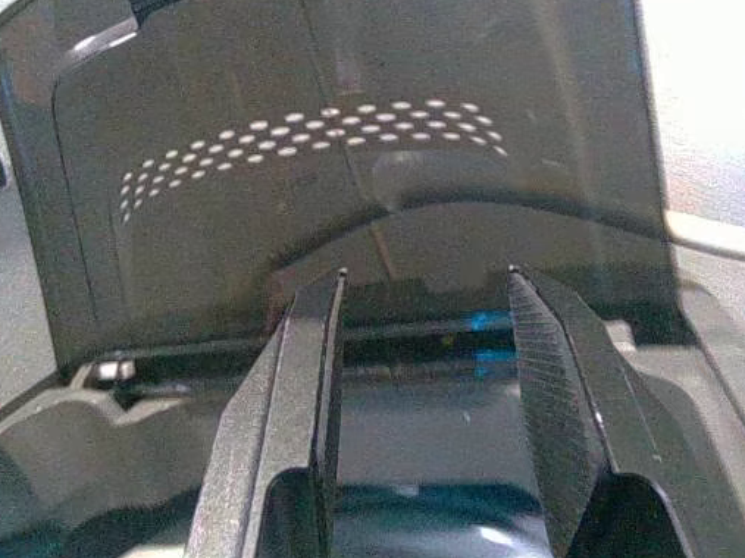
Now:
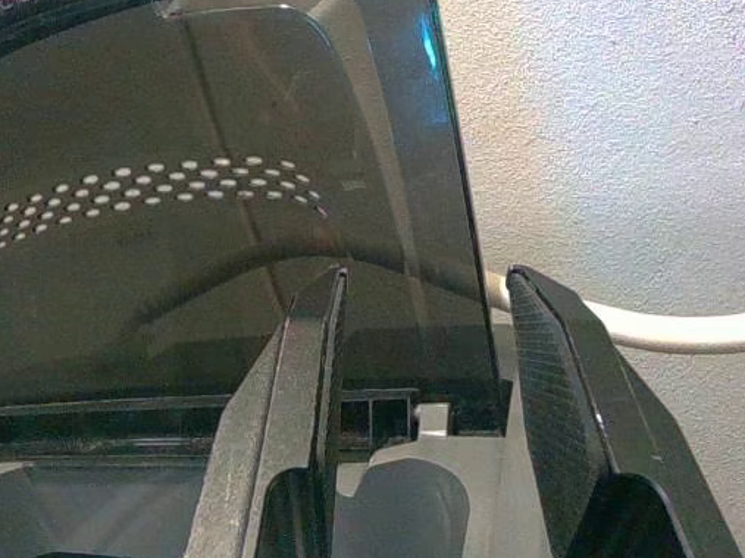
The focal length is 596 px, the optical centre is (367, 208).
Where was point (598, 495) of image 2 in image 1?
on the gripper
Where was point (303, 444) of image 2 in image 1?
on the gripper
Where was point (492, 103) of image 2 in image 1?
hidden
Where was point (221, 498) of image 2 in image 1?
on the gripper
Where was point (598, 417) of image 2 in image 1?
on the gripper
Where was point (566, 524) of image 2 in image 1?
on the gripper
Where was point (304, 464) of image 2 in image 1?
on the gripper
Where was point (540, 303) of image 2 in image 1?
on the gripper
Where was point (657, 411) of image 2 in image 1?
on the gripper
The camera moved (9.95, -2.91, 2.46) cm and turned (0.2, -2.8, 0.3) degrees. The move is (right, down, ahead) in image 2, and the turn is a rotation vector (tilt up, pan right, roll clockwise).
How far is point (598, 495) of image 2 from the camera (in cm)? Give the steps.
Same point in image 1: it moves with the camera, so can't triangulate
Depth ≈ 6.9 cm
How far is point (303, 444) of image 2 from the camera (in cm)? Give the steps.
Same point in image 1: it moves with the camera, so can't triangulate
Depth ≈ 7.1 cm
